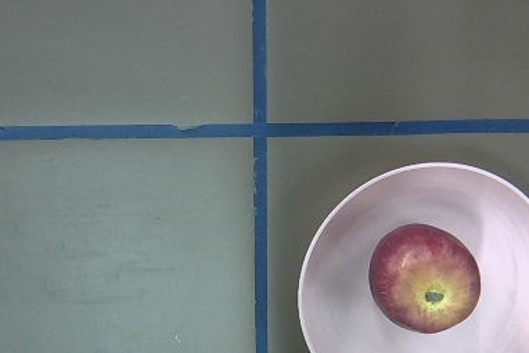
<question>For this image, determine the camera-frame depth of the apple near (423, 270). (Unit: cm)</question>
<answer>42.5cm.</answer>
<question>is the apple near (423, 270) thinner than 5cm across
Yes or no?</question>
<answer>No.</answer>
